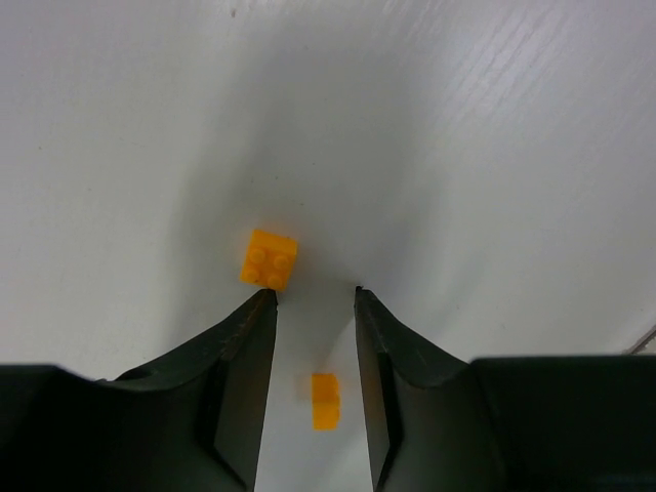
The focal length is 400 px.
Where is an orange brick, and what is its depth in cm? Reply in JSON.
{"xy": [270, 257], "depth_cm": 13.6}
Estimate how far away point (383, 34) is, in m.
0.112
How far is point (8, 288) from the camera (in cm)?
14.4
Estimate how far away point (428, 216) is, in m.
0.139
